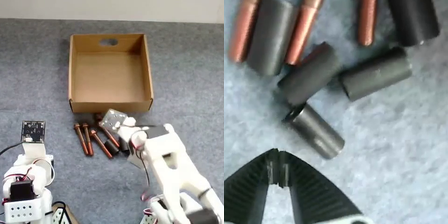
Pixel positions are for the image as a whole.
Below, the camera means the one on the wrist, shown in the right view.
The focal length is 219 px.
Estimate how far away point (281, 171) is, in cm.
11.2
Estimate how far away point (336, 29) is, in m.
0.117
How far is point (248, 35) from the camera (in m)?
0.108
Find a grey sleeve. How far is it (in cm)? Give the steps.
Pixel: (317, 128)
Edge pixels: (293, 110), (339, 152)
Size in pixels = sqrt((339 - 293)^2 + (152 - 110)^2) = 62 px
Physical size: about 3.6 cm
Depth = focal length * physical size / size in pixels = 219 * 3.6 / 62 = 12.7 cm
